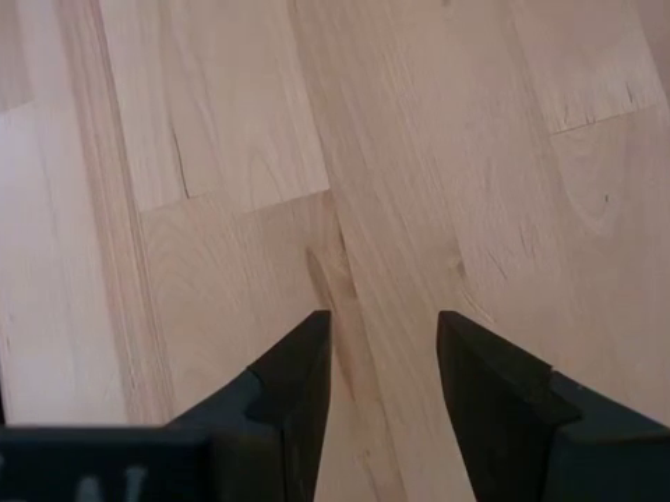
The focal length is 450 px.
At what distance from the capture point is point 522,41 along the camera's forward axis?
18.7 centimetres

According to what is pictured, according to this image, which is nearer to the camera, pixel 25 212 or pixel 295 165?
pixel 295 165

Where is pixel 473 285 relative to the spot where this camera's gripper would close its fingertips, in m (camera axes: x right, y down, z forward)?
(0.044, -0.005, 0.077)

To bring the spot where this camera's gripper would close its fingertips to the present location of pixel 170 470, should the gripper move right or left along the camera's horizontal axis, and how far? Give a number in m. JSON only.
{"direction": "left", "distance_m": 0.027}

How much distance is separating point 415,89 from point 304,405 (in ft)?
0.534

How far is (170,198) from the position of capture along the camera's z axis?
0.216 meters

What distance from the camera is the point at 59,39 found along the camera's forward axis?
0.235 meters

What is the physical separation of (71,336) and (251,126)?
135 millimetres

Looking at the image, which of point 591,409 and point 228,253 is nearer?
point 591,409

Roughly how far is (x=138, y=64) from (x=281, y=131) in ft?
0.271

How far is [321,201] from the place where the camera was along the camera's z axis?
201 millimetres

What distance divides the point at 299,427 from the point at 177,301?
0.162 metres

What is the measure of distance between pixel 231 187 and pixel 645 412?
196 millimetres

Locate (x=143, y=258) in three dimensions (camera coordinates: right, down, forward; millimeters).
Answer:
(-91, 4, 218)

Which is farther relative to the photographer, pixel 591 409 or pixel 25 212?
pixel 25 212

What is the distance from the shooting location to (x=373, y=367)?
193 millimetres

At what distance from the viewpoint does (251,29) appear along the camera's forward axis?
213 millimetres

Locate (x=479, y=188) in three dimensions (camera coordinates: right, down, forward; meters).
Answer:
(0.061, -0.026, 0.187)

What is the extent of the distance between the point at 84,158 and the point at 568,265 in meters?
0.230

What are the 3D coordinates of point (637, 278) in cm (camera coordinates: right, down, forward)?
(11.9, 1.1, 17.3)

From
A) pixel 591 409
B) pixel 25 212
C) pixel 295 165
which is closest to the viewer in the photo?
pixel 591 409

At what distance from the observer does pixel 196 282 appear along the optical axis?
0.212 metres

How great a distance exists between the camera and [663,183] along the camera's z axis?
173 millimetres

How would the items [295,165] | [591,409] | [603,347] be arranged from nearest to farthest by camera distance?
[591,409] < [603,347] < [295,165]

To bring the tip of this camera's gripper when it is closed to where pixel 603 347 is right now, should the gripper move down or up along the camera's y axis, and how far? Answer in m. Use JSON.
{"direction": "down", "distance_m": 0.019}

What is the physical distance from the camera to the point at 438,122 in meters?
0.192

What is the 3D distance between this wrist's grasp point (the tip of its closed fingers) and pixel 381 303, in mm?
85
